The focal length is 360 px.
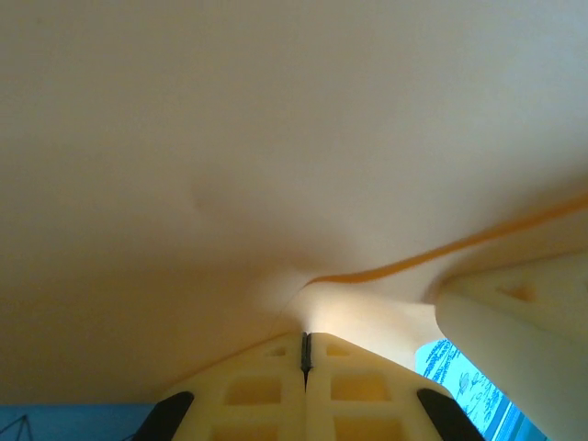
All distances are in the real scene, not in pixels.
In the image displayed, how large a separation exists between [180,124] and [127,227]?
0.020 m

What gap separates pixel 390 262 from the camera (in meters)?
0.102

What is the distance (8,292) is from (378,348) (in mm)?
99

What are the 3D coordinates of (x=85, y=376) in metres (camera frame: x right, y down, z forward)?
(-0.037, 0.027, 0.062)

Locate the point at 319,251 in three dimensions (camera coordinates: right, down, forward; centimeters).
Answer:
(0.5, 0.7, 8.9)

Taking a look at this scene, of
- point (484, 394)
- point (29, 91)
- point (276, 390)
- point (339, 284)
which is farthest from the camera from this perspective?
point (484, 394)

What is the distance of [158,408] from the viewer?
5.8 centimetres

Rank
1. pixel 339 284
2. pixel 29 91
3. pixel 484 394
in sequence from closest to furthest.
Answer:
1. pixel 29 91
2. pixel 339 284
3. pixel 484 394

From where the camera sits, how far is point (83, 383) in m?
0.062

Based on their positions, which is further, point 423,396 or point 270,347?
point 270,347

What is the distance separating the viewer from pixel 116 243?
0.199 ft

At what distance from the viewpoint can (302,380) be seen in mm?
66

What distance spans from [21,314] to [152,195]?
2.6cm

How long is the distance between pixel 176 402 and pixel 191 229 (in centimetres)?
3.0

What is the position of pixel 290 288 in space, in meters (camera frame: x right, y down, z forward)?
(-0.002, 0.016, 0.088)

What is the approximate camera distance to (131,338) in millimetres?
66

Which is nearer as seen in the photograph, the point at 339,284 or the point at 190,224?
the point at 190,224

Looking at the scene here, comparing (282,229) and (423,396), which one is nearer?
(423,396)

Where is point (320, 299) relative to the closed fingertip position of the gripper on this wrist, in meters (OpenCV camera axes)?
(0.004, -0.014, 0.001)

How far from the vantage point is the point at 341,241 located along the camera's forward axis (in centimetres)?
9.2

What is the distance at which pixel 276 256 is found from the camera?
82 mm

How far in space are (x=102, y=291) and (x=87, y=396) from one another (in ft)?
0.065

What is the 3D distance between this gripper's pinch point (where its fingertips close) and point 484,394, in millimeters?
197

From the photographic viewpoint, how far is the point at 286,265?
0.085 metres

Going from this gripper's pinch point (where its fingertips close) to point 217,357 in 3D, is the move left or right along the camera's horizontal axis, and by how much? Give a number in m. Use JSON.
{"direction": "left", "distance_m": 0.020}

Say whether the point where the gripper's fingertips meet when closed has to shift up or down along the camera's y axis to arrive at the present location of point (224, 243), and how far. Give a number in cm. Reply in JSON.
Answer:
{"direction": "up", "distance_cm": 3.0}

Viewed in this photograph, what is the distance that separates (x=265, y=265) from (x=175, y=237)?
0.074 feet
